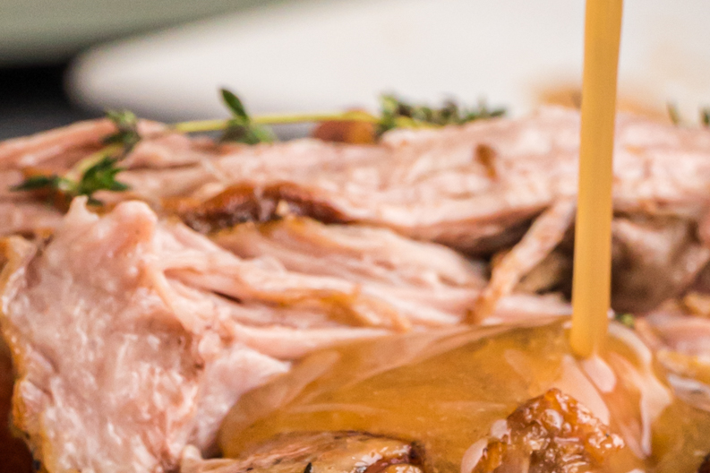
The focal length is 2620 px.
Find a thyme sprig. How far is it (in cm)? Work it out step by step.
Location: (237, 132)
Edge pixels: (20, 184), (499, 107)
Size in the image = sqrt((499 - 20)^2 + (184 - 107)^2) = 485 px
Real size ≈ 8.7 cm
Distance from the camera = focal length * real size / size in the image = 2620 * 8.7 / 485 = 47.0 cm
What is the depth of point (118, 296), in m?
0.415
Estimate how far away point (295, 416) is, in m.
0.406
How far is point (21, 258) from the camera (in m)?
0.418
